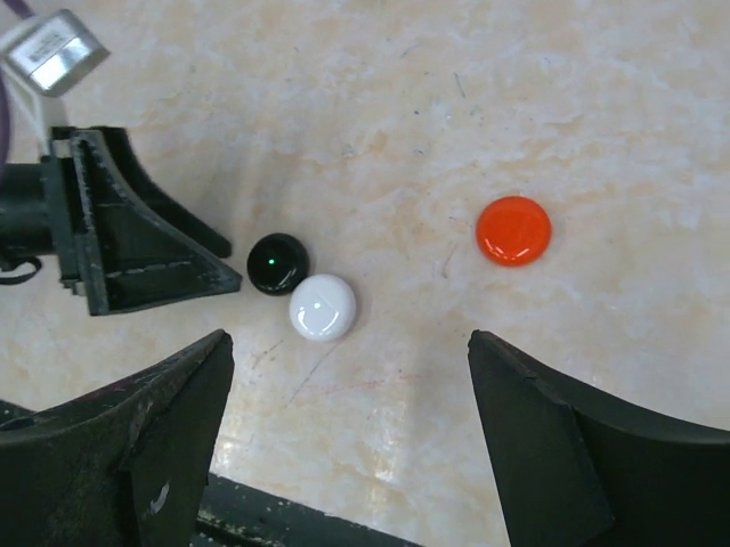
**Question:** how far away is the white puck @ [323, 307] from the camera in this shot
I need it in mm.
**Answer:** 316 millimeters from the camera.

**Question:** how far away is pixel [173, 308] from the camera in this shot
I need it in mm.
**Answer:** 373 millimeters from the camera.

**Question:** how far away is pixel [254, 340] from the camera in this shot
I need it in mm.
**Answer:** 348 millimeters from the camera.

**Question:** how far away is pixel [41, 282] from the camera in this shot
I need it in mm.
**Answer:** 417 millimeters from the camera.

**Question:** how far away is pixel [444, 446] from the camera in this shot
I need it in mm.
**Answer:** 296 millimeters from the camera.

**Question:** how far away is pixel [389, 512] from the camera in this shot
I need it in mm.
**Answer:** 297 millimeters from the camera.

